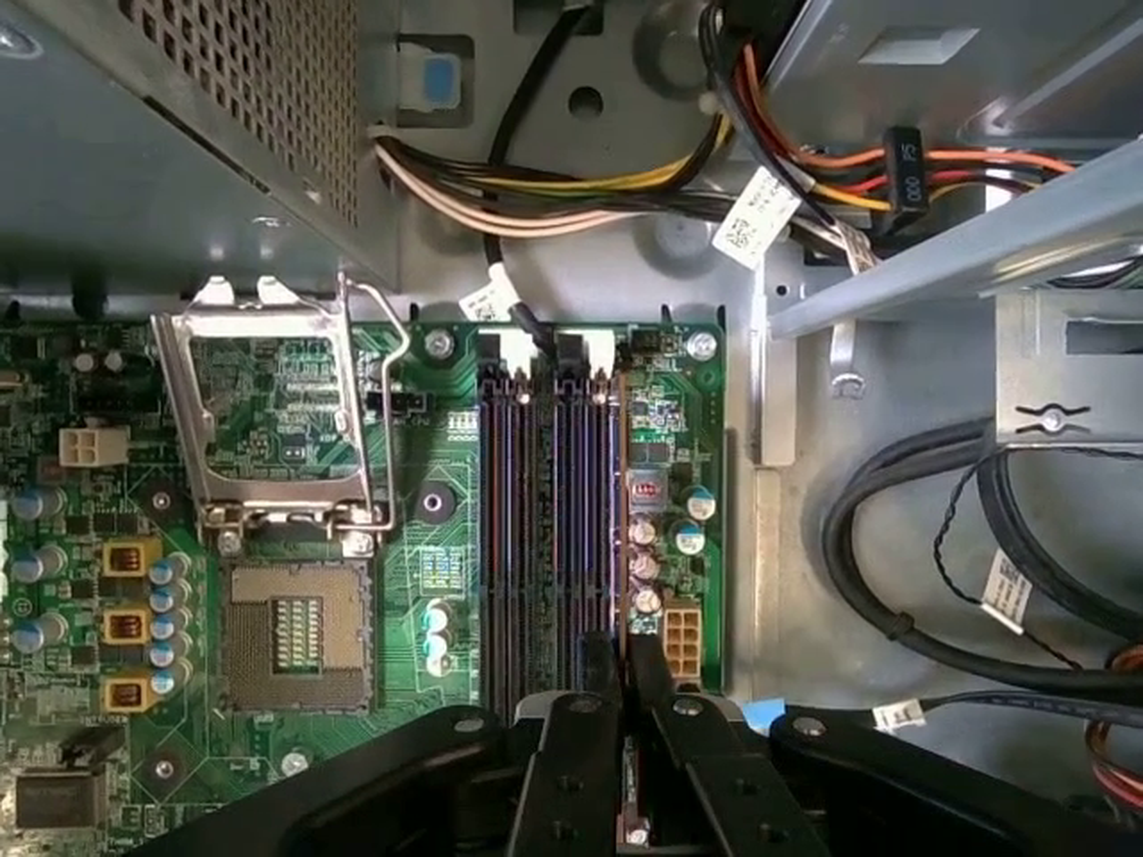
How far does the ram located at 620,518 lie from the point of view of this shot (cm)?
19 cm
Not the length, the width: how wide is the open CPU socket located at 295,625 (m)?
0.04 m
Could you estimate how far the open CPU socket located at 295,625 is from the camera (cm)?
19 cm
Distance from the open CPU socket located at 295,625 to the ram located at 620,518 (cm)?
9 cm
